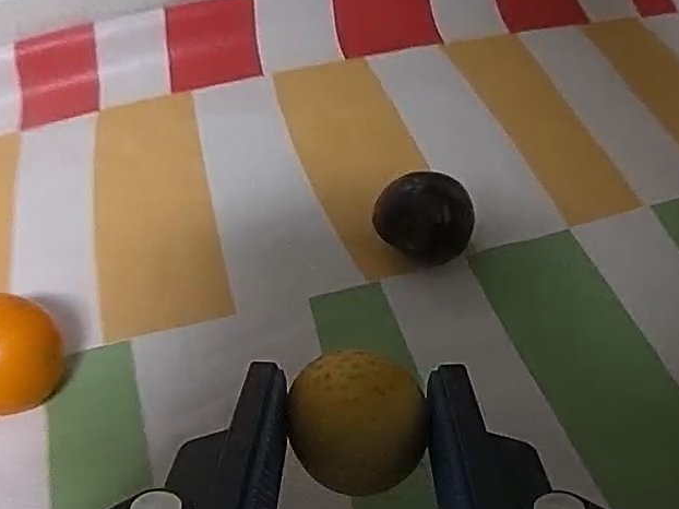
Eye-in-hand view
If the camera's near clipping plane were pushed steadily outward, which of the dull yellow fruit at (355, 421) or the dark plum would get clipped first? the dull yellow fruit
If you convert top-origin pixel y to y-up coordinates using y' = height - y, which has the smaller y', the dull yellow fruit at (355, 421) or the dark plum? the dull yellow fruit
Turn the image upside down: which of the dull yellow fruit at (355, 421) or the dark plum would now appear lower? the dark plum
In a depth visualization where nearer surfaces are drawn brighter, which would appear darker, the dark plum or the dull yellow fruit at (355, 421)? the dark plum
